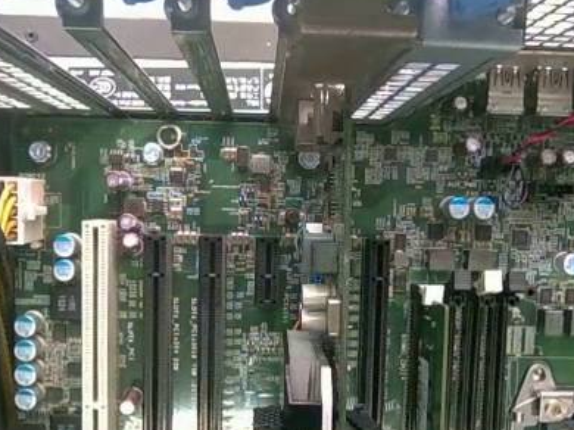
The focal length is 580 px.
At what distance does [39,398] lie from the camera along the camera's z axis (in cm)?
21.2

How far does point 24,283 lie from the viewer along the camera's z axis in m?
0.21

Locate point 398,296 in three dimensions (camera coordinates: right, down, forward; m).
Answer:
(0.043, 0.032, 0.222)

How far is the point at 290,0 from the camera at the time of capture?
11.0cm

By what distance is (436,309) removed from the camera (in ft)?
0.71

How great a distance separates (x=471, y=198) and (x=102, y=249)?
13.9 centimetres

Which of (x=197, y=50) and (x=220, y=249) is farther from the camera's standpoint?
(x=220, y=249)

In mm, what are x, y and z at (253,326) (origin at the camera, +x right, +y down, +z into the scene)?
(-13, 43, 220)

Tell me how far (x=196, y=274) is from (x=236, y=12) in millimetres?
127

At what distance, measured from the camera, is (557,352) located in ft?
0.74

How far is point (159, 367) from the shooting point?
217 millimetres

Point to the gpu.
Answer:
(309,379)

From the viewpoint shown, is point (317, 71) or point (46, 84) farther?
point (46, 84)

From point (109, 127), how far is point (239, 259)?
6.9cm

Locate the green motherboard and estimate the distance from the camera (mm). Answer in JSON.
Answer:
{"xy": [211, 180], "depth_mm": 219}

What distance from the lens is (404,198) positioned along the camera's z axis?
0.22 m

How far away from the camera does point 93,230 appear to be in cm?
20.6

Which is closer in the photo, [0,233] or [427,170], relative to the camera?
[0,233]

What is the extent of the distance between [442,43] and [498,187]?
0.408ft
